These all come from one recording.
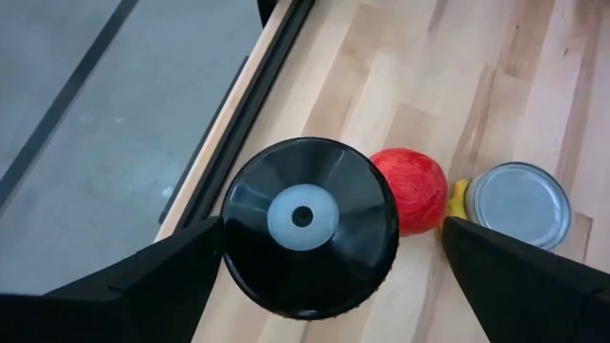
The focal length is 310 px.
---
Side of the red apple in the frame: right.
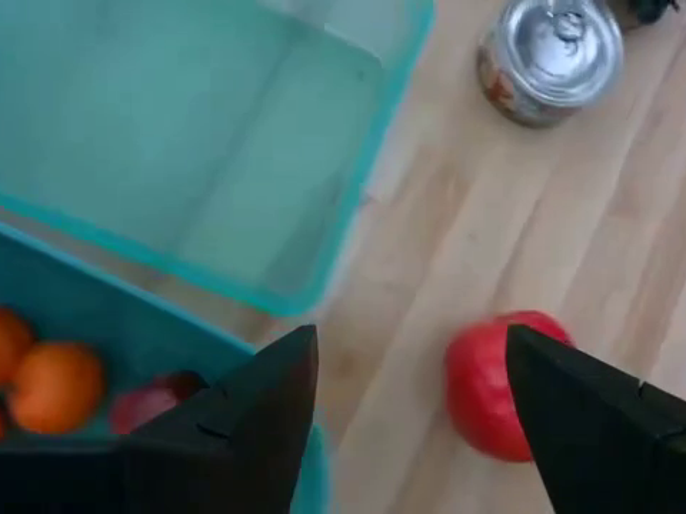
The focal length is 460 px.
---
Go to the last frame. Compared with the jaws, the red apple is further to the left in the image.
